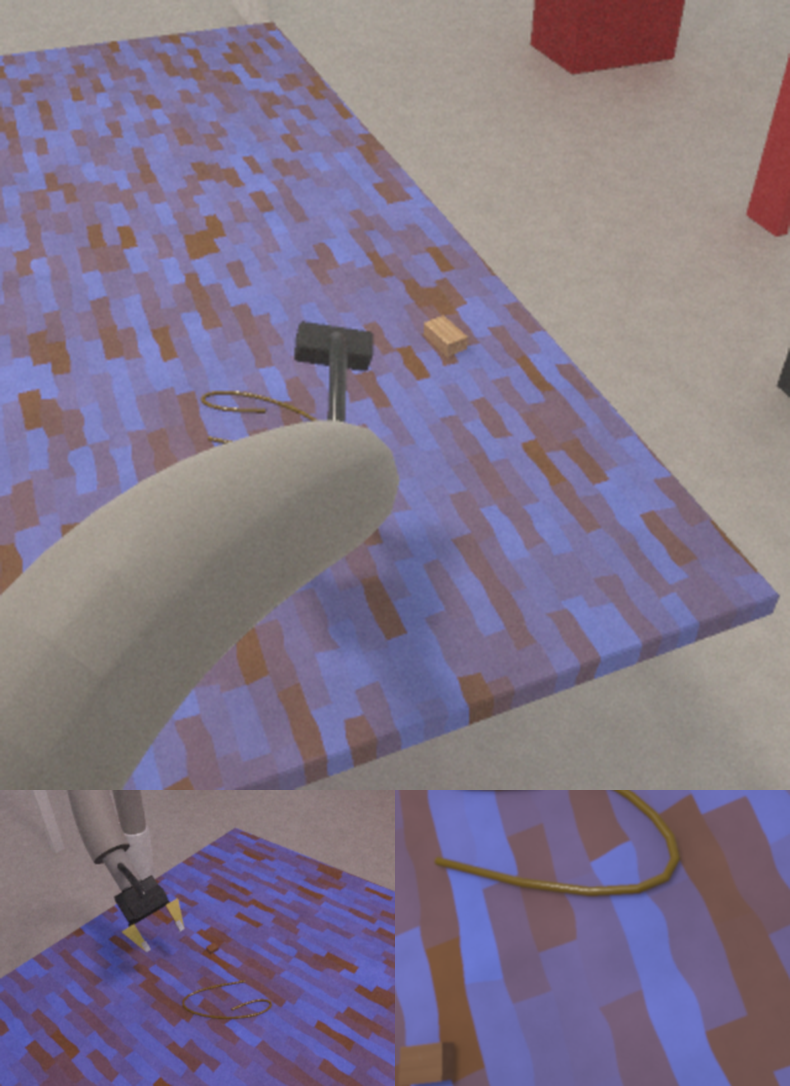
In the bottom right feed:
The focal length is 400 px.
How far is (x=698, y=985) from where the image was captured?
0.175 m

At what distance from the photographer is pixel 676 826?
196 mm

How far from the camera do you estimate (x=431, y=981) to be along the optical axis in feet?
0.685

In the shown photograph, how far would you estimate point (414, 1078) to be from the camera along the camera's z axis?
18.7 centimetres

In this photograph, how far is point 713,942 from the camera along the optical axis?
0.178 m

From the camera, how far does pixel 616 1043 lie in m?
0.178

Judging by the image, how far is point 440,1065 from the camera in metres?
0.186

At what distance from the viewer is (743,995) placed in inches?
6.67

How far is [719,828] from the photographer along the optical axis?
19.1 cm
